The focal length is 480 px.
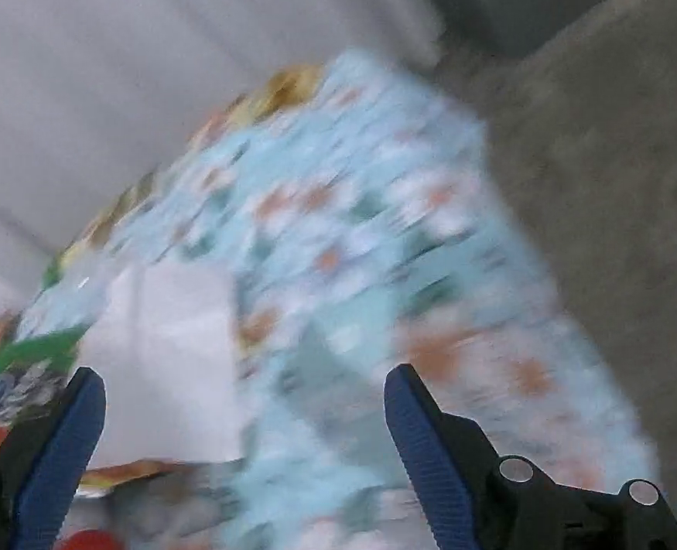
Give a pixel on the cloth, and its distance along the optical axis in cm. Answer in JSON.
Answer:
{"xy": [350, 290], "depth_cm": 26.5}

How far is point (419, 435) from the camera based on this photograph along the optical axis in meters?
0.095

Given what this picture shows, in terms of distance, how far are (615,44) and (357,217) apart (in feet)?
3.197

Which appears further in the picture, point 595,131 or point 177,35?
point 177,35

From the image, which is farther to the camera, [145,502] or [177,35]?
[177,35]

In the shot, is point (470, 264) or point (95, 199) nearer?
point (470, 264)

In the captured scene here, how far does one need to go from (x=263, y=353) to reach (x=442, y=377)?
0.355 feet

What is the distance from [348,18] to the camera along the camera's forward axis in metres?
1.021

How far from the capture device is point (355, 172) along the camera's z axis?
0.320 m

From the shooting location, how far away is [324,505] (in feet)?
0.658

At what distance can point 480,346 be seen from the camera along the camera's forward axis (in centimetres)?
21.9

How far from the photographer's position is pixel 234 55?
1048mm

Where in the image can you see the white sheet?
[172, 360]

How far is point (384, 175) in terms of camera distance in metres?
0.308

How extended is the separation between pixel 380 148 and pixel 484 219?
0.093 meters

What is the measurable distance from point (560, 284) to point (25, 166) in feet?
4.184

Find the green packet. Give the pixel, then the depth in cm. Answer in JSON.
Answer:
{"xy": [26, 375], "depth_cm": 28.6}

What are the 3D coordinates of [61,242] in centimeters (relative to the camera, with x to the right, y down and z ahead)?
(-81.6, -9.4, 124.4)

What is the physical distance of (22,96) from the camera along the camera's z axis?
931 mm

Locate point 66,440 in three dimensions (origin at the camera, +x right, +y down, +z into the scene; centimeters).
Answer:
(-5.4, 3.5, 8.1)
